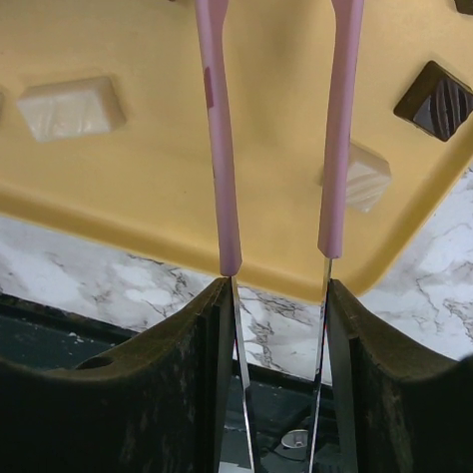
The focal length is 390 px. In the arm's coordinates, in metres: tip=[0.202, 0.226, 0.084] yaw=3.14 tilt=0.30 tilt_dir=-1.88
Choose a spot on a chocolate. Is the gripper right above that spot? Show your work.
Chocolate: at (438, 103)
Spot straight below the gripper: (271, 201)
Error right in the image ≈ 0.074 m
Error up in the image ≈ 0.052 m
Image right, in the arm's axes = (cos(yaw), sin(yaw)) = (cos(3.14), sin(3.14)) = (-1.000, 0.002)
Image up, in the arm's axes = (-sin(yaw), cos(yaw)) = (-0.002, -1.000)
Move = error right × image right + error up × image up = 0.074 × (-1.000, 0.002) + 0.052 × (-0.002, -1.000) = (-0.074, -0.052) m
New position = tip + move = (0.202, 0.226) + (-0.074, -0.052) = (0.128, 0.174) m
Length of the move = √((-0.074)² + (-0.052)²) = 0.090 m
Lined up (within 0.02 m)? 0.090 ≥ 0.02, so no
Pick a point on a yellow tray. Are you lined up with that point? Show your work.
Yellow tray: at (130, 189)
Spot straight below the gripper: (271, 201)
Error right in the image ≈ -0.070 m
Error up in the image ≈ 0.012 m
Image right, in the arm's axes = (cos(yaw), sin(yaw)) = (cos(3.14), sin(3.14)) = (-1.000, 0.002)
Image up, in the arm's axes = (-sin(yaw), cos(yaw)) = (-0.002, -1.000)
Move = error right × image right + error up × image up = -0.070 × (-1.000, 0.002) + 0.012 × (-0.002, -1.000) = (0.070, -0.012) m
New position = tip + move = (0.202, 0.226) + (0.070, -0.012) = (0.272, 0.214) m
Length of the move = √(0.070² + (-0.012)²) = 0.071 m
Lined up (within 0.02 m)? 0.071 ≥ 0.02, so no
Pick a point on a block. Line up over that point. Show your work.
Block: at (73, 109)
Spot straight below the gripper: (271, 201)
Error right in the image ≈ -0.078 m
Error up in the image ≈ 0.057 m
Image right, in the arm's axes = (cos(yaw), sin(yaw)) = (cos(3.14), sin(3.14)) = (-1.000, 0.002)
Image up, in the arm's axes = (-sin(yaw), cos(yaw)) = (-0.002, -1.000)
Move = error right × image right + error up × image up = -0.078 × (-1.000, 0.002) + 0.057 × (-0.002, -1.000) = (0.078, -0.057) m
New position = tip + move = (0.202, 0.226) + (0.078, -0.057) = (0.280, 0.169) m
Length of the move = √(0.078² + (-0.057)²) = 0.097 m
Lined up before moving (within 0.02 m)? 0.097 ≥ 0.02, so no
